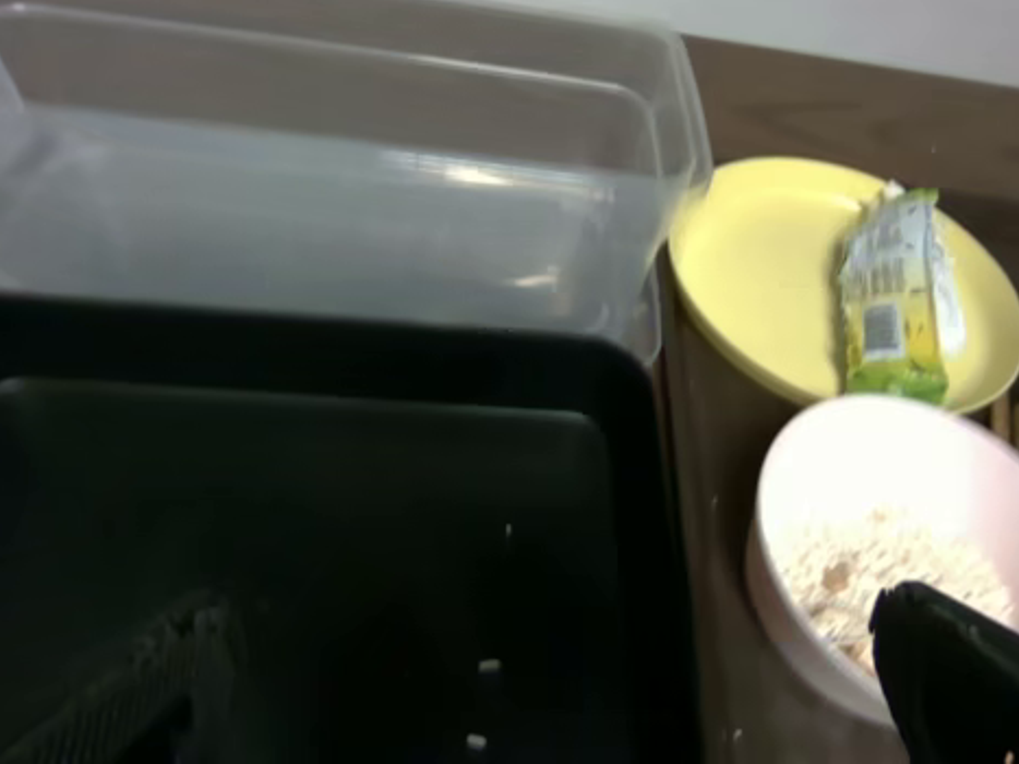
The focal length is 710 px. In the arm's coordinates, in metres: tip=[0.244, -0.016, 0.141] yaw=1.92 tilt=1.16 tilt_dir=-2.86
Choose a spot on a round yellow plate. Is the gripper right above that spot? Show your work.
Round yellow plate: at (753, 249)
Going straight down, the gripper lands: below the image
Offset right in the image ≈ 0.133 m
Offset up in the image ≈ 0.266 m
Image right, in the arm's axes = (cos(yaw), sin(yaw)) = (cos(1.92), sin(1.92)) = (-0.342, 0.940)
Image up, in the arm's axes = (-sin(yaw), cos(yaw)) = (-0.940, -0.342)
Move = offset right × image right + offset up × image up = 0.133 × (-0.342, 0.940) + 0.266 × (-0.940, -0.342) = (-0.296, 0.034) m
Goal = tip + move = (0.244, -0.016) + (-0.296, 0.034) = (-0.052, 0.018) m
Length of the move = √((-0.296)² + 0.034²) = 0.298 m
Lined up (within 0.02 m)? 0.298 ≥ 0.02, so no
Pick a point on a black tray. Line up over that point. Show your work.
Black tray: at (385, 481)
Going straight down, the gripper lands: below the image
Offset right in the image ≈ -0.041 m
Offset up in the image ≈ 0.107 m
Image right, in the arm's axes = (cos(yaw), sin(yaw)) = (cos(1.92), sin(1.92)) = (-0.342, 0.940)
Image up, in the arm's axes = (-sin(yaw), cos(yaw)) = (-0.940, -0.342)
Move = offset right × image right + offset up × image up = -0.041 × (-0.342, 0.940) + 0.107 × (-0.940, -0.342) = (-0.087, -0.075) m
Goal = tip + move = (0.244, -0.016) + (-0.087, -0.075) = (0.157, -0.091) m
Length of the move = √((-0.087)² + (-0.075)²) = 0.115 m
Lined up to begin with (within 0.02 m)? 0.115 ≥ 0.02, so no
